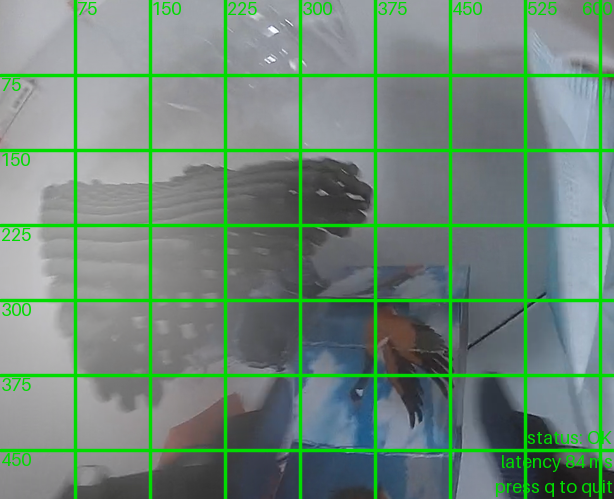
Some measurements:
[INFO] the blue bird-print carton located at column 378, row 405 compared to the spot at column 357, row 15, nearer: The blue bird-print carton located at column 378, row 405
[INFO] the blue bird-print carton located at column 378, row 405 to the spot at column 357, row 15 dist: 23.1 cm
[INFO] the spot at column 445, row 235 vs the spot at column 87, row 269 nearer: The spot at column 87, row 269
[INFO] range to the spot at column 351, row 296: 13.2 cm
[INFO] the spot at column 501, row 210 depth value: 14.4 cm
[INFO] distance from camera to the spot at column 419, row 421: 9.8 cm
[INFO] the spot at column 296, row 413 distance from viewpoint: 11.0 cm
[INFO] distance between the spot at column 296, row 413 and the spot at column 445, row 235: 9.0 cm
